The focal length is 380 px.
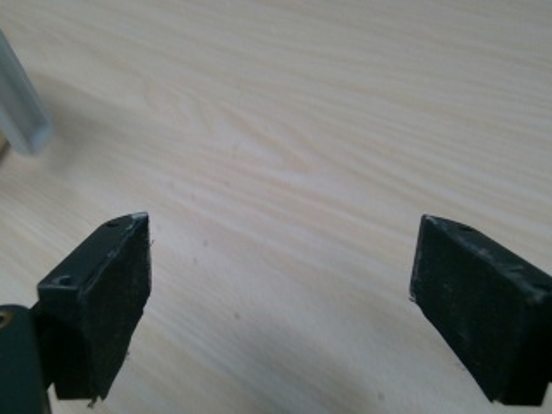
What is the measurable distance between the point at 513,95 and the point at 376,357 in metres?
0.20

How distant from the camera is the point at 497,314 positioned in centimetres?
7.3

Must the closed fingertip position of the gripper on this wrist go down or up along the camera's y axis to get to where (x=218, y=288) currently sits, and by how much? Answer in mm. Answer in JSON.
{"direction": "down", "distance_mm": 25}

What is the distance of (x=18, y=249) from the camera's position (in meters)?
0.15

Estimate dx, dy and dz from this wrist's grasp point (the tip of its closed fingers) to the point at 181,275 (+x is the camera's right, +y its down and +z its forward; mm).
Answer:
(-36, 20, 32)

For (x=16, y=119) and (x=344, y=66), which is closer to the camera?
(x=16, y=119)

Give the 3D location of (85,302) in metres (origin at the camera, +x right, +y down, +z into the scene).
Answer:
(-0.033, 0.016, 0.062)

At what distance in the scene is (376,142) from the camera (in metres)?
0.20

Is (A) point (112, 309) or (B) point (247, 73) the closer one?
(A) point (112, 309)

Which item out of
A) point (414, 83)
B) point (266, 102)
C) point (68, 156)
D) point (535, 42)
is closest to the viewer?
point (68, 156)

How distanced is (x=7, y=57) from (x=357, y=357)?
168 mm

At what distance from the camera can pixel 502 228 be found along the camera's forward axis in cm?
17.0

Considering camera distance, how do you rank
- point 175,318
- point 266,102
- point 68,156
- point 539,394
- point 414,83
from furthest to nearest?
point 414,83, point 266,102, point 68,156, point 175,318, point 539,394

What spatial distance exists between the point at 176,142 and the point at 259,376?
0.408 ft

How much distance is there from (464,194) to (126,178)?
160mm

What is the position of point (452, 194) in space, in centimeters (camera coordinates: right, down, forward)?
(8.2, -0.6, 18.2)

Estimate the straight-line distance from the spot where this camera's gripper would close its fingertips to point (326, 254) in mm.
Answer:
49

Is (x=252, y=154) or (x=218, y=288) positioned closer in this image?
(x=218, y=288)

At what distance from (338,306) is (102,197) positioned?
0.375 ft

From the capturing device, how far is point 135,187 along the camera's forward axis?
17.3cm

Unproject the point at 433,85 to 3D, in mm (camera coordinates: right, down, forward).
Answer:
(98, -76, 244)

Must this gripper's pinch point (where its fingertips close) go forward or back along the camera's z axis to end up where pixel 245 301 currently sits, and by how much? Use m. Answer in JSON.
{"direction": "forward", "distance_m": 0.027}

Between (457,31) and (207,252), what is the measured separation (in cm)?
26.6

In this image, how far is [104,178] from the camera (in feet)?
0.57

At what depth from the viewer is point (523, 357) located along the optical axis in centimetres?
6.9

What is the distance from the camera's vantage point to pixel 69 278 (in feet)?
0.21

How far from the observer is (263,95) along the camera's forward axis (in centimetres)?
22.6
